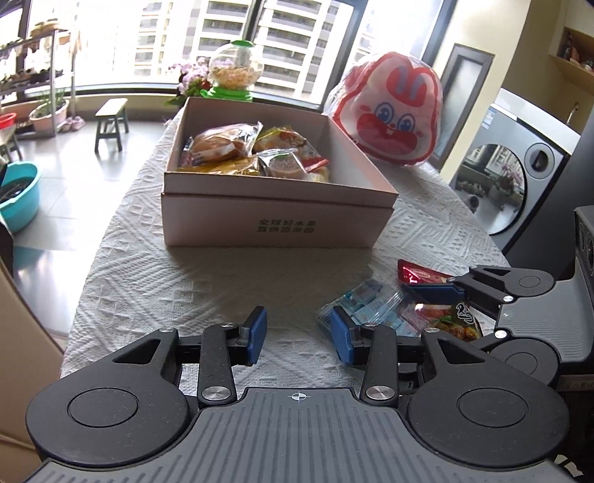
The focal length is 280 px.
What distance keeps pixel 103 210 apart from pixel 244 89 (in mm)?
906

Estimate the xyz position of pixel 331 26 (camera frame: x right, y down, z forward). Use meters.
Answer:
(0.243, -1.587, 1.545)

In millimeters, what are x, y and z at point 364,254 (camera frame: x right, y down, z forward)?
(66, 9, 273)

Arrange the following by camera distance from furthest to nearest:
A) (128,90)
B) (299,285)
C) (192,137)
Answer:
1. (128,90)
2. (192,137)
3. (299,285)

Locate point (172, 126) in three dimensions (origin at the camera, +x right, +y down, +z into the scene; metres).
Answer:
(-0.186, -0.176, 0.355)

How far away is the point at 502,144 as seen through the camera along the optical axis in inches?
44.73

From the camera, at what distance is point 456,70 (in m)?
1.487

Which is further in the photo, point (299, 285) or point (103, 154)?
point (103, 154)

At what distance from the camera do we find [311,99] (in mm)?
1976

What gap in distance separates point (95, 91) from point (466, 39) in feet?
9.004

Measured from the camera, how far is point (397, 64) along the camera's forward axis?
1.242ft

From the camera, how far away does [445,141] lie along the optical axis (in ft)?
5.410

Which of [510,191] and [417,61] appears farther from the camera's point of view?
[510,191]

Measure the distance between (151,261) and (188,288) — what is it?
40mm

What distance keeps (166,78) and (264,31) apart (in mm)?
768

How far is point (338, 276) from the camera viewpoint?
240 mm

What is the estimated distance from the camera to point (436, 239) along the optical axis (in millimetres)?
339

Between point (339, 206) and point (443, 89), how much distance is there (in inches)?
81.99

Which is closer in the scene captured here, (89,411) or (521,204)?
(89,411)

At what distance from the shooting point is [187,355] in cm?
8.5

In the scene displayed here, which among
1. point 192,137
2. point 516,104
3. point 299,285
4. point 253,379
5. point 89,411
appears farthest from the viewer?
point 516,104

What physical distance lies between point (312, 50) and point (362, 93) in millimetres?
1729

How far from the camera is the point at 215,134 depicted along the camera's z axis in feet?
0.860
